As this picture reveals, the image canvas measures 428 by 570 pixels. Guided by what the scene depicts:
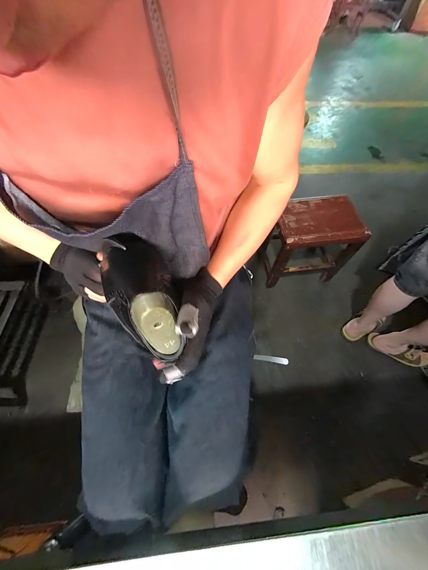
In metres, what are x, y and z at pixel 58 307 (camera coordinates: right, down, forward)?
(-0.839, 0.123, 1.188)

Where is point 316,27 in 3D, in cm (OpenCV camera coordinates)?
(7.7, -19.3, 16.5)

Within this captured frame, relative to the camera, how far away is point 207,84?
17.2 cm

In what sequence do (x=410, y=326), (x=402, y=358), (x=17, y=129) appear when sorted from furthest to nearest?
1. (x=402, y=358)
2. (x=410, y=326)
3. (x=17, y=129)

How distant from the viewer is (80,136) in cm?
18.0

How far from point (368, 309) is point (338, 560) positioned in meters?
0.870

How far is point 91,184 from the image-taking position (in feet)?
0.695

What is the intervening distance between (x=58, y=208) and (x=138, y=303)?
133 millimetres

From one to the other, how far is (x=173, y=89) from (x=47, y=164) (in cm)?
12.8

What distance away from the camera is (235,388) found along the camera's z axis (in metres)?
0.369

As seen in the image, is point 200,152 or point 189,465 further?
point 189,465

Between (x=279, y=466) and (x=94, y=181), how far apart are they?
107.4cm

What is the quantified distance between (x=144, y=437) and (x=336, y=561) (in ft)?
0.891

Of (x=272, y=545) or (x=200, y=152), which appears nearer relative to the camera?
(x=200, y=152)

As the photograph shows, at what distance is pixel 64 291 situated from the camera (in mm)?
1225

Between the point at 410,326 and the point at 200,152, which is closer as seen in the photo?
the point at 200,152

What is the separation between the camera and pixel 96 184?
0.696ft

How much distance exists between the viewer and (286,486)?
79.4 centimetres

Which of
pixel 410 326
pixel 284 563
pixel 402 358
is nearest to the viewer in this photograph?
pixel 284 563

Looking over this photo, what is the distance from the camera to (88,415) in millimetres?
341

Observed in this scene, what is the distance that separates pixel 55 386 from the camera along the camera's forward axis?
108.1 centimetres

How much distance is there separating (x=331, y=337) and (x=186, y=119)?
4.029 ft

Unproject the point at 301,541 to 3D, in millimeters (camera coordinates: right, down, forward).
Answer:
(107, 313, 269)
